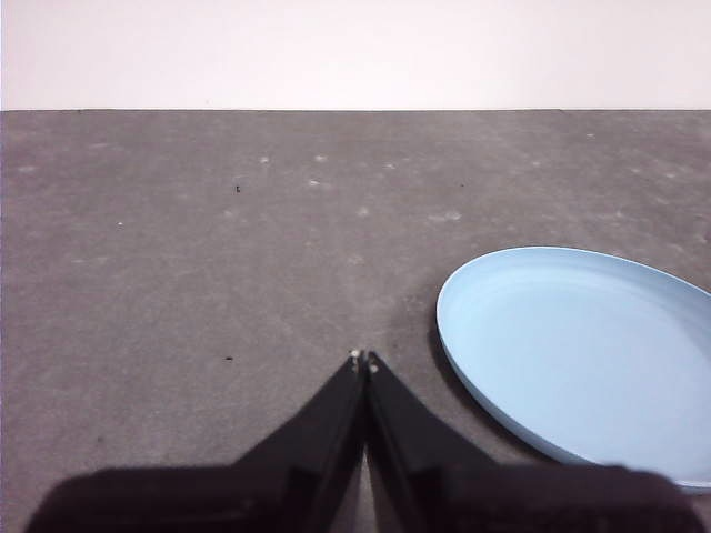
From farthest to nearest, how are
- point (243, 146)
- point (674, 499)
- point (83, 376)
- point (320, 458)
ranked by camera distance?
point (243, 146) → point (83, 376) → point (320, 458) → point (674, 499)

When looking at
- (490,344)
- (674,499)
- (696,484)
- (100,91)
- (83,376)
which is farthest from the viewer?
(100,91)

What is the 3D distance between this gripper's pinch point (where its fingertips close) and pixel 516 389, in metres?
0.192

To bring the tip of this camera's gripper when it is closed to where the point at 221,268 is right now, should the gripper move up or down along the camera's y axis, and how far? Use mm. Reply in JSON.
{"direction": "up", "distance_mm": 29}

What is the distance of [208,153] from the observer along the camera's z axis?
58.2 cm

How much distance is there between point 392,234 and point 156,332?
0.213m

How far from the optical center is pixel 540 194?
53.9cm

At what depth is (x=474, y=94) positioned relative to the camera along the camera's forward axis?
2.619 feet

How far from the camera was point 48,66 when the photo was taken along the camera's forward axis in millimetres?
663

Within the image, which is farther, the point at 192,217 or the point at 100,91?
the point at 100,91

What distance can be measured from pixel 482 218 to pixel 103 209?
13.65 inches

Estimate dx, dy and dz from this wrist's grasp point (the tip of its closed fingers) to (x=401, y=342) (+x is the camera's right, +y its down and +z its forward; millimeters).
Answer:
(23, 18, 199)

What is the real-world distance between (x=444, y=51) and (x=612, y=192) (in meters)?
0.347

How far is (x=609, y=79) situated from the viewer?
828 millimetres

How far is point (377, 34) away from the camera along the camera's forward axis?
2.368 ft

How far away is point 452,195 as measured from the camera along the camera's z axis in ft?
1.717

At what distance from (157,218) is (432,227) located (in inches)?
9.66

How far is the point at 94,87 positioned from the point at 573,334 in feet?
2.227

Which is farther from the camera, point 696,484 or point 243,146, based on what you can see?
point 243,146

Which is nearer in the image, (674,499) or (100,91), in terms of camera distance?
(674,499)

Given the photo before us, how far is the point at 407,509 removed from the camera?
75mm

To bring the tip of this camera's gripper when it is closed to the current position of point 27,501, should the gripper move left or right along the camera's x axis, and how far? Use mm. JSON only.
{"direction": "left", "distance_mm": 148}

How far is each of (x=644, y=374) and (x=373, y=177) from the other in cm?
33.9

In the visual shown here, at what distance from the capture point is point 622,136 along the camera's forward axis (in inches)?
28.71

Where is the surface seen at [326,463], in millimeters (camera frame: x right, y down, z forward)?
(-6, 31, 79)

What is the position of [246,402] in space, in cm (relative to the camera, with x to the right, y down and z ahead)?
(-6.4, 7.3, 27.3)

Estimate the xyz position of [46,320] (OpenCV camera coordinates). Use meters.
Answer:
(-0.201, 0.033, 0.321)
